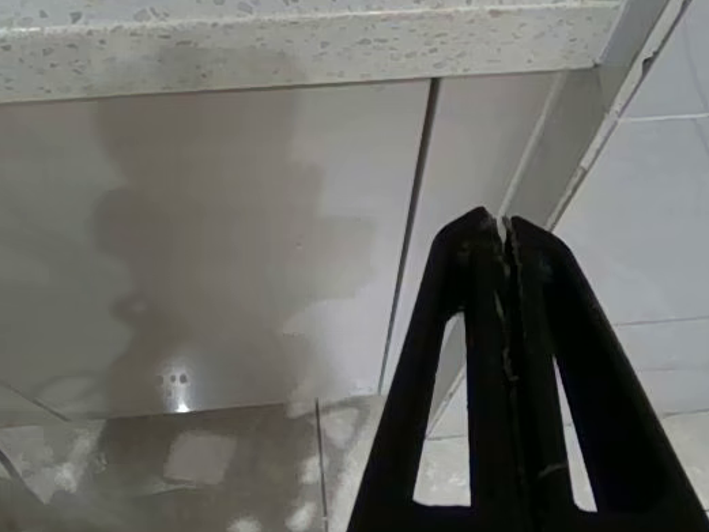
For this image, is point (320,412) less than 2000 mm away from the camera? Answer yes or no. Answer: Yes.
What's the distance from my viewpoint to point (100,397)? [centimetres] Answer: Approximately 99.2 cm.
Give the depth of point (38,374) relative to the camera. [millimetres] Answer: Approximately 856 mm.
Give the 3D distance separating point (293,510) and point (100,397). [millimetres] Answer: Approximately 300 mm.
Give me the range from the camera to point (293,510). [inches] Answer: Approximately 44.7 in.
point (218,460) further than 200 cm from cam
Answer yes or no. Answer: No.
